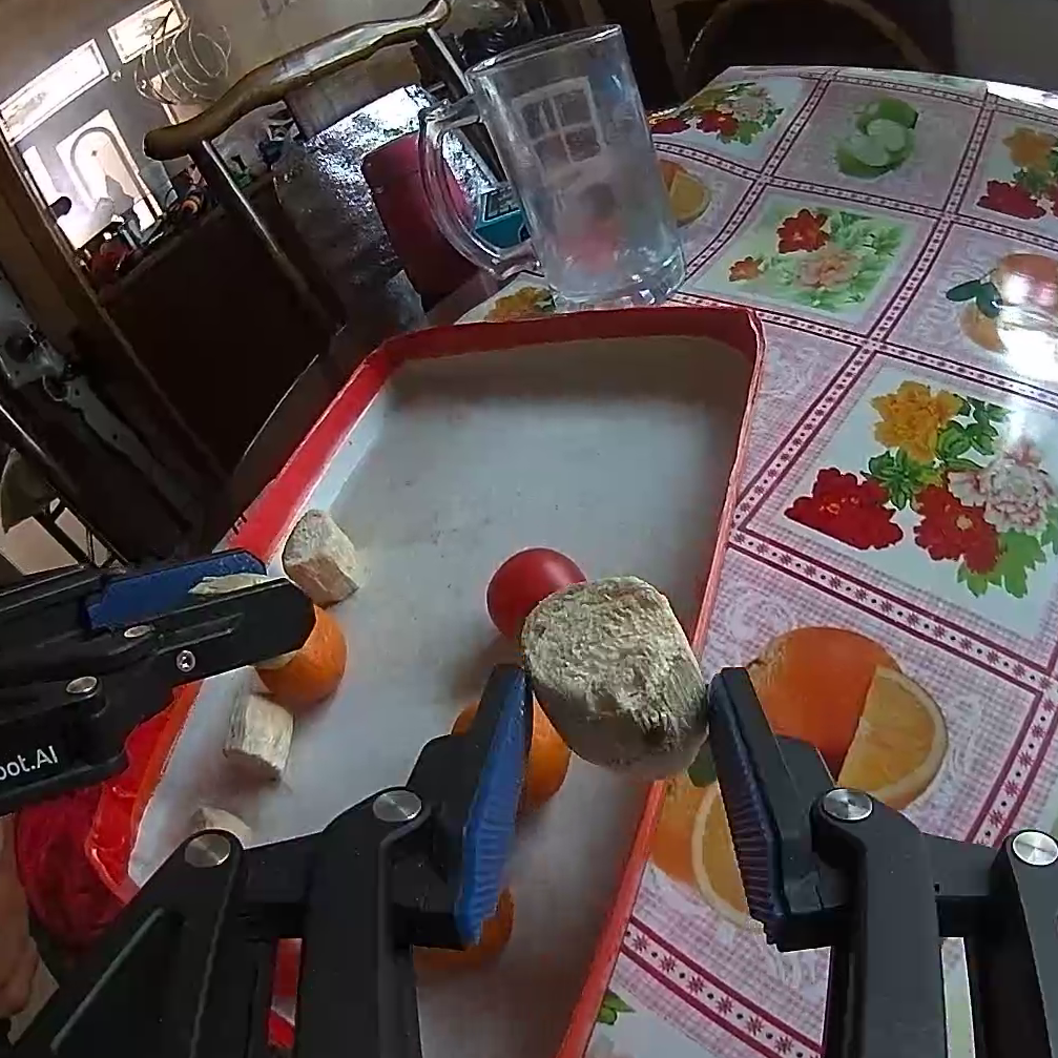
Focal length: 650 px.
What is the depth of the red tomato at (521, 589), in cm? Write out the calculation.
Actual size: about 3.0 cm
Endpoints: (491, 617), (561, 554)
Size in the image = sqrt((561 - 491)^2 + (617 - 554)^2) = 94 px
Depth = focal length * actual size / size in the image = 650 * 3.0 / 94 = 20.7 cm
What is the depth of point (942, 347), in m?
0.26
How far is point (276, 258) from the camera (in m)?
0.61
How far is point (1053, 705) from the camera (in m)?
0.15
